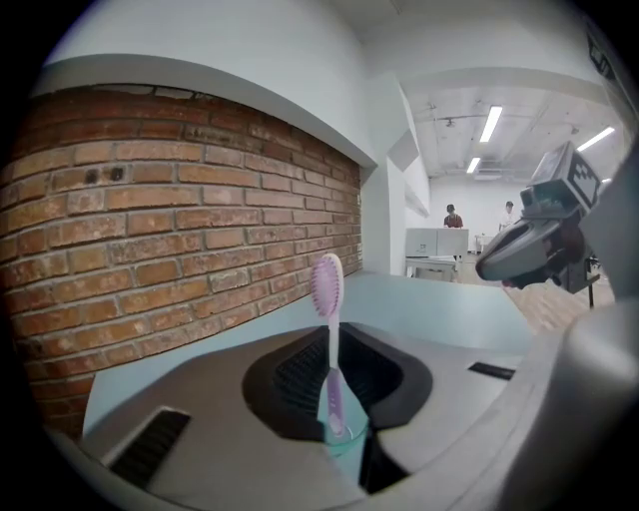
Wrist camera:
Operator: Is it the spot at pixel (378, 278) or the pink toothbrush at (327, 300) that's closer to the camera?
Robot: pink toothbrush at (327, 300)
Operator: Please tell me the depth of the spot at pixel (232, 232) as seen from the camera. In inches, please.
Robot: 14.7
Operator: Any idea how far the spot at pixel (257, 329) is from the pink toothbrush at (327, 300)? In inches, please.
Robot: 16.2
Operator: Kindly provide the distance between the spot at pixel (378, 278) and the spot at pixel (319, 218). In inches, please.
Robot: 17.0
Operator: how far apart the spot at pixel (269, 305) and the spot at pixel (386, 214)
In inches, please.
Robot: 29.5
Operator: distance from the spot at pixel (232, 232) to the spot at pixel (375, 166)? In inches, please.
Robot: 32.4
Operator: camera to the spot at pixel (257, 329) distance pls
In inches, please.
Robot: 15.2
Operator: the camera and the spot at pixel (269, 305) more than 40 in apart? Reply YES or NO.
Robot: NO.
